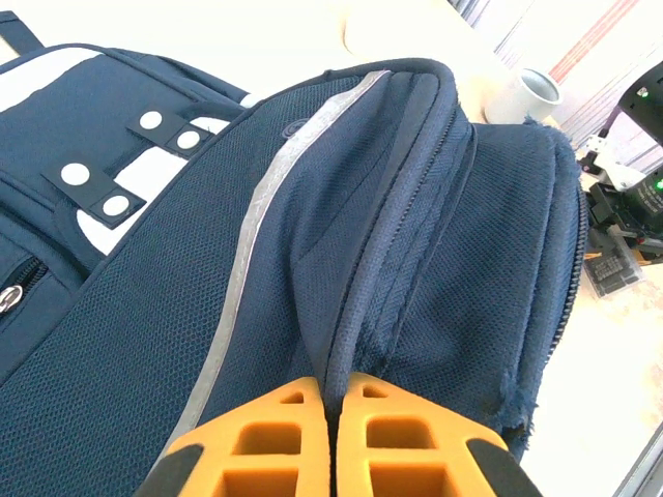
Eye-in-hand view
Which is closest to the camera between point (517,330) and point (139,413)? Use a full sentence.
Of point (517,330) and point (139,413), nearest the camera position is point (517,330).
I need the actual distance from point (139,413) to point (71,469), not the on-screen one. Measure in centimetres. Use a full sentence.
The distance of point (139,413) from point (71,469) is about 2.5 cm.
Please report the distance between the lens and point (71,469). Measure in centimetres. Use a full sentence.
In this image, the depth of point (71,469) is roughly 12.6 cm.
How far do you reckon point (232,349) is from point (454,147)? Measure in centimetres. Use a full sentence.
The real-world distance between point (232,349) and point (454,147) is approximately 8.8 cm.
